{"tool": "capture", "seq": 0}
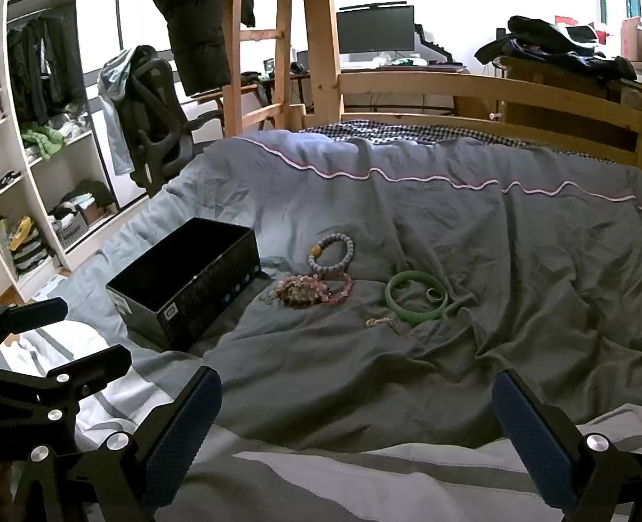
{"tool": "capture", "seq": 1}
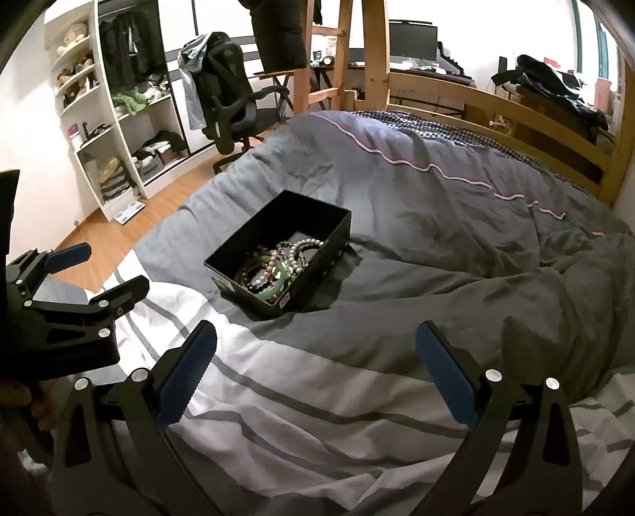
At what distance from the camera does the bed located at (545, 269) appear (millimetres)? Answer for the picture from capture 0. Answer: Roughly 337 mm.
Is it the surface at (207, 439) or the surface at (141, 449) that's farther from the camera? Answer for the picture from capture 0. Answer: The surface at (207, 439).
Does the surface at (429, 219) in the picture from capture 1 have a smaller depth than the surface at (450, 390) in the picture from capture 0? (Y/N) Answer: N.
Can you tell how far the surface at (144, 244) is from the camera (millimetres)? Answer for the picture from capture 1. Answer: Roughly 340 mm.
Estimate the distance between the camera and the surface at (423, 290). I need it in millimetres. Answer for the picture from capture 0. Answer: Roughly 378 mm.
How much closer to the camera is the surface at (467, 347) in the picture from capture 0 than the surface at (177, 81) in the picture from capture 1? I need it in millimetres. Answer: 1161 mm.
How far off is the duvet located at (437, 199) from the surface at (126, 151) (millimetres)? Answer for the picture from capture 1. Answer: Roughly 2103 mm.
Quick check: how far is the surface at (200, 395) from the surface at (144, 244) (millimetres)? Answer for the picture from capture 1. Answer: Roughly 273 mm.
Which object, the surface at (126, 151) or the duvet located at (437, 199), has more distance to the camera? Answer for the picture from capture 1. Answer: The surface at (126, 151).
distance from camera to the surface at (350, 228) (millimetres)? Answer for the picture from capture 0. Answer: Roughly 473 mm.
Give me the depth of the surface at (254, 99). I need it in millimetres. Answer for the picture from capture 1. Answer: Roughly 1279 mm.
